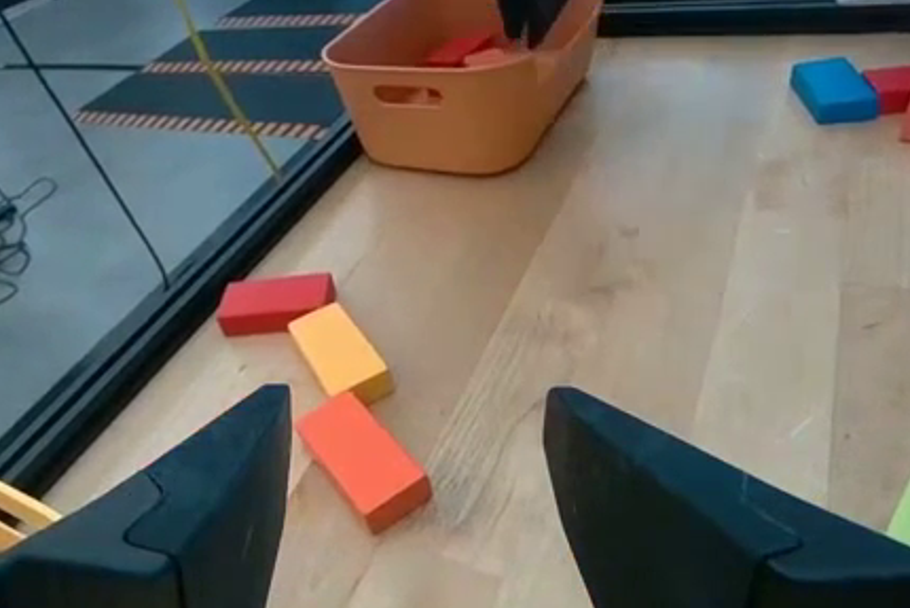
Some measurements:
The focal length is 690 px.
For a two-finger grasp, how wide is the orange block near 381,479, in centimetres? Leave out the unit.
3.0
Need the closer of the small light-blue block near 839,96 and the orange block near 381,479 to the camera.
orange block
